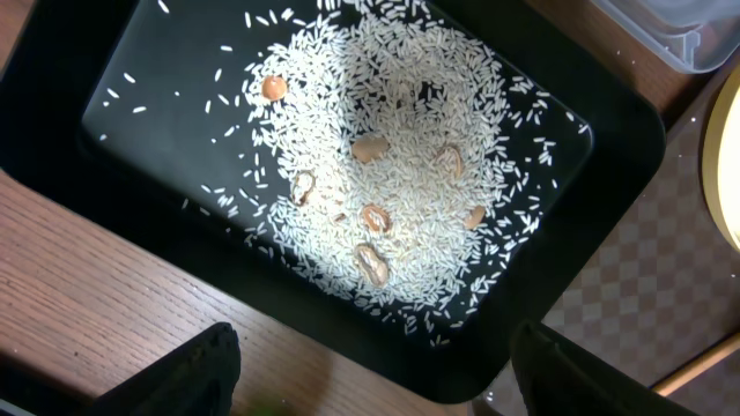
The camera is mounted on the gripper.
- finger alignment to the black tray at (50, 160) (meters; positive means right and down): -0.156, -0.014
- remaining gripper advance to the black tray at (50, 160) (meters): 0.101
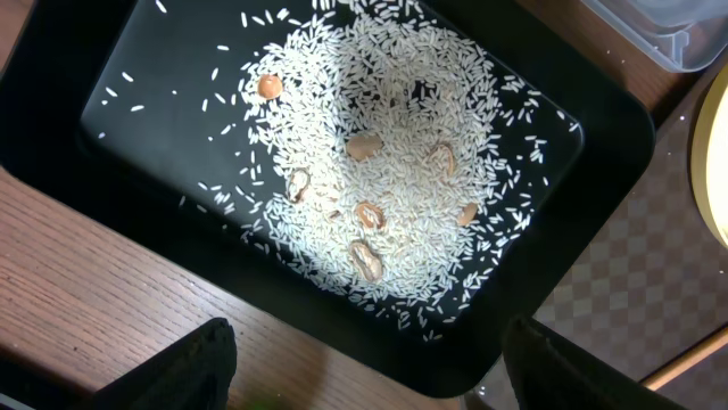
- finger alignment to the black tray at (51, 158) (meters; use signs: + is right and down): -0.155, -0.013
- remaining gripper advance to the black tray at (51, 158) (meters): 0.101
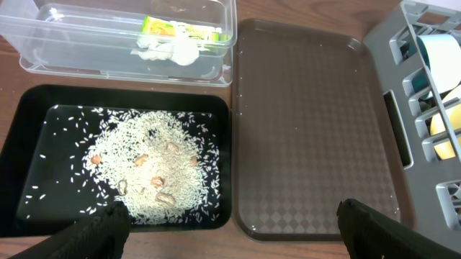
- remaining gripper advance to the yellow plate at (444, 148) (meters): 0.226
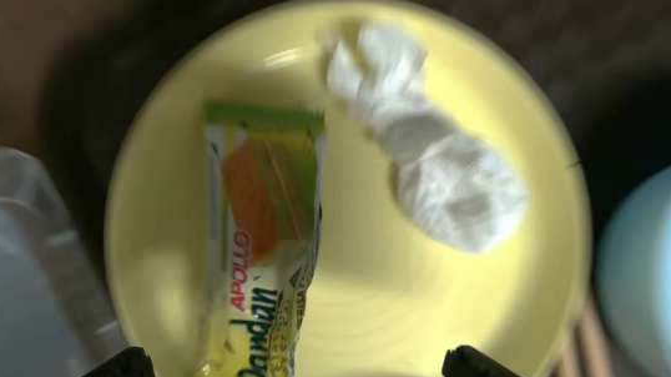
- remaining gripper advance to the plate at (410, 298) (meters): 0.072
